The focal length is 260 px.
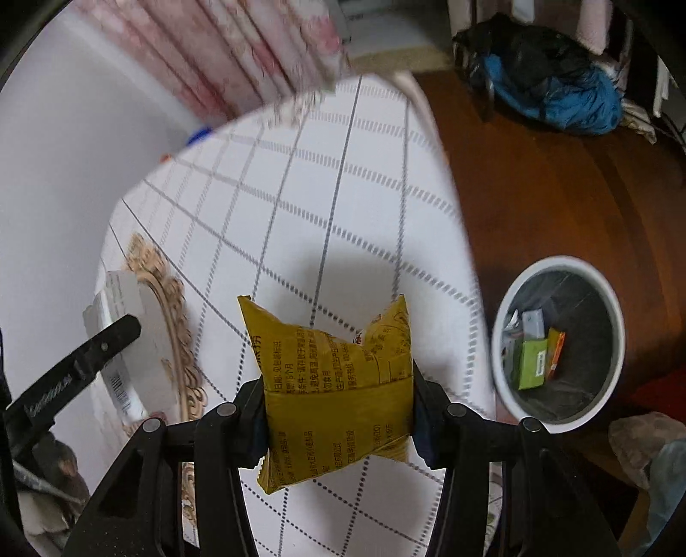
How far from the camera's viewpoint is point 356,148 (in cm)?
21.7

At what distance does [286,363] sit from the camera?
0.09 meters

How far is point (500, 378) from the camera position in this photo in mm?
278

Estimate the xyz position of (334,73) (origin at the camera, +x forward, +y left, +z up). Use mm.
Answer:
(656, 18, 721)

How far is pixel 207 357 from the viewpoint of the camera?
0.703ft

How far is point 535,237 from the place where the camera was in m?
0.54

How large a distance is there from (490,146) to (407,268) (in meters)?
0.74

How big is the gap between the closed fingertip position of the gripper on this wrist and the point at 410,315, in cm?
6.5

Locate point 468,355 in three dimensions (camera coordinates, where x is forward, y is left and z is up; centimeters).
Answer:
(15.5, -8.4, -4.2)

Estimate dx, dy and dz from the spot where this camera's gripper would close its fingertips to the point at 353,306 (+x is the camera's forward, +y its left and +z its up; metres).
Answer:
(0.055, -0.008, 0.026)

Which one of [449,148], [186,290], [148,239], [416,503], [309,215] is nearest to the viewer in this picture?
[416,503]

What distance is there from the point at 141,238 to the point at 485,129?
94.3 centimetres

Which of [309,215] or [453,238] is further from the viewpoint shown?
[309,215]

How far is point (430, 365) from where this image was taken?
159 mm

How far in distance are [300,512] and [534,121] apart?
1.14 m

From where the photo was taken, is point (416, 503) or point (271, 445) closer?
point (271, 445)

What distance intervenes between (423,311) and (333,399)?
0.10 meters

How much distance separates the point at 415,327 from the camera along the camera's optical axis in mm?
168

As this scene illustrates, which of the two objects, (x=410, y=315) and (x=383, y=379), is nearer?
(x=383, y=379)

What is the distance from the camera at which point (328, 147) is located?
228mm

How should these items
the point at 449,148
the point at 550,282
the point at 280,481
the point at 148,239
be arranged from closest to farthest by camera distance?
1. the point at 280,481
2. the point at 148,239
3. the point at 550,282
4. the point at 449,148

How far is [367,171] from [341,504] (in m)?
0.27

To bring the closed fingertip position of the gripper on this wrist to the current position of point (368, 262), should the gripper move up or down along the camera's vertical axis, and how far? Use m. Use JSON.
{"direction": "up", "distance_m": 0.057}

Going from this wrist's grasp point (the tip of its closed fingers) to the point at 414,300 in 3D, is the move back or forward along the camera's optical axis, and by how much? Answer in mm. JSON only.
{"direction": "forward", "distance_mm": 43}

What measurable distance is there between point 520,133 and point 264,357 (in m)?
0.97

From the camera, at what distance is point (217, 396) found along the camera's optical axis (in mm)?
203

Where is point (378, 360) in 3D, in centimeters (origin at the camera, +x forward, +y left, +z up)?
(9.3, -1.4, -2.5)
